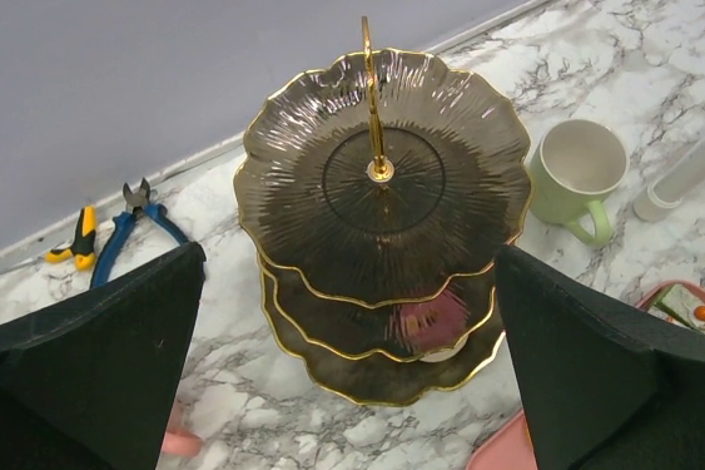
Input: Which half of a non-mirrored copy of this photo contains the smooth pale-green mug, right or left?
Output: Right
Input: If the right half of the photo were blacked out, could you still see the smooth pale-green mug?
Output: No
Input: If you covered the half of the photo that doesn't show the part of the pink tray at 504,459, which half would stay visible, right or left?
Output: Right
